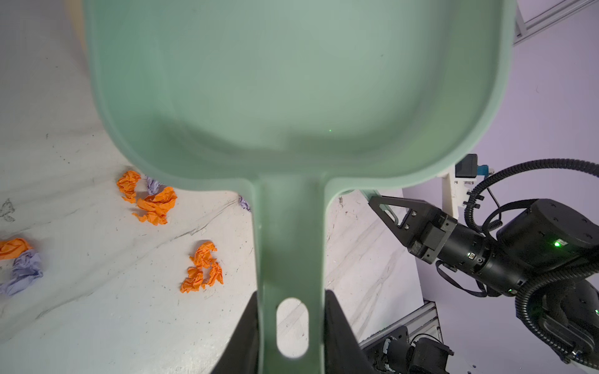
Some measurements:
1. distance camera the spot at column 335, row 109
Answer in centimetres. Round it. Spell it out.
Ten centimetres.
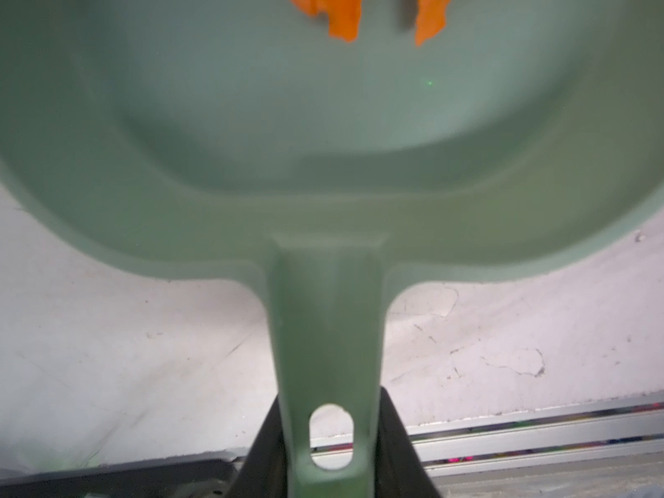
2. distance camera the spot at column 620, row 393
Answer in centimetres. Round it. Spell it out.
Fourteen centimetres.
